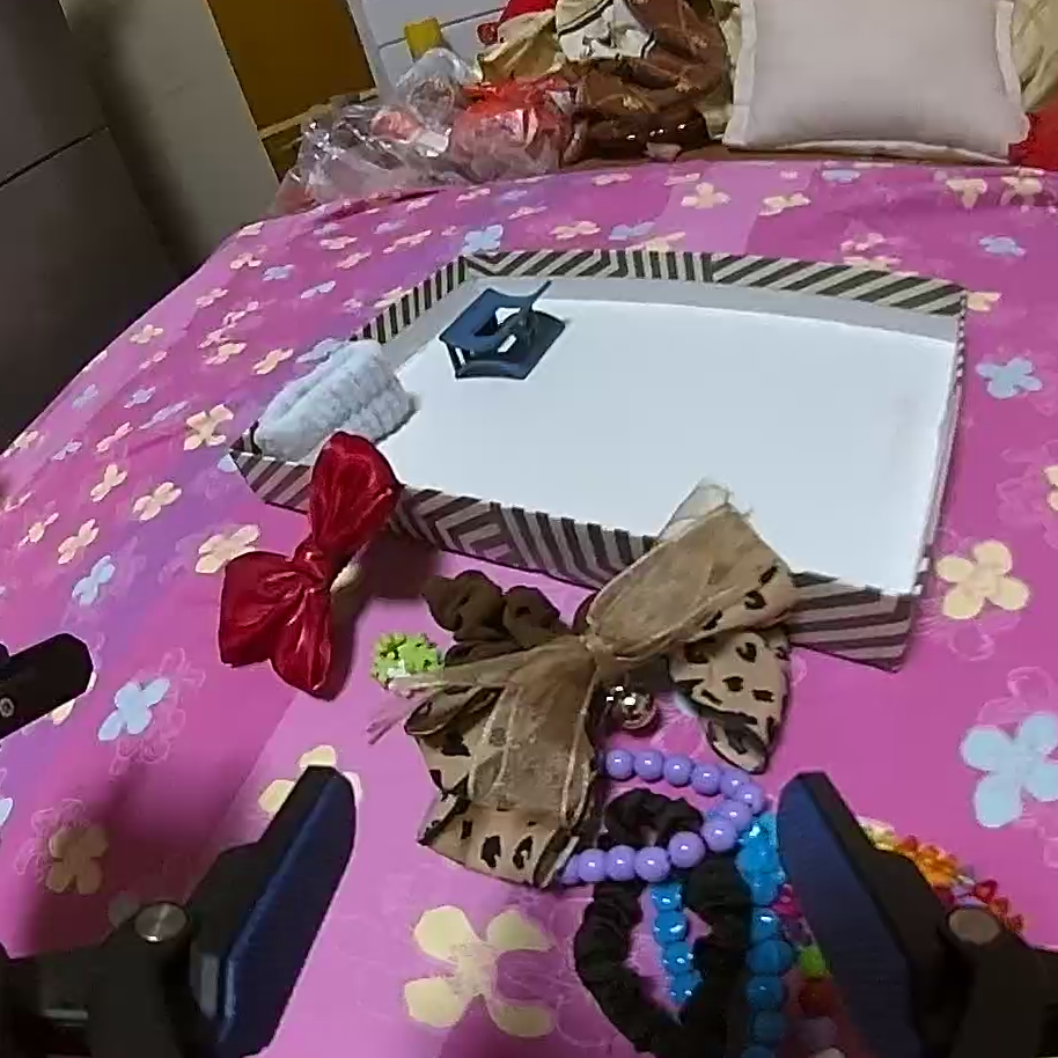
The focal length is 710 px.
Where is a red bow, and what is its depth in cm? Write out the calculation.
Position in the image: (296, 578)
Opposite edges: (268, 663), (344, 433)
Size in pixels = sqrt((344 - 268)^2 + (663 - 433)^2) = 242 px
Physical size: about 10.0 cm
Depth = focal length * physical size / size in pixels = 710 * 10.0 / 242 = 29.3 cm
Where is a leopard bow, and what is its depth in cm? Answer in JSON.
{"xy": [592, 717], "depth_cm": 20.1}
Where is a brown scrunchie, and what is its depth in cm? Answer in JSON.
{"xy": [499, 618], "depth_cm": 23.7}
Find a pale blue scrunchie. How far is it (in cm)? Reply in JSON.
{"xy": [349, 410], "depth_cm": 35.5}
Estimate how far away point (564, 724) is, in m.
0.192
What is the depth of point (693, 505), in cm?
21.8
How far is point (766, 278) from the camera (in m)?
0.358
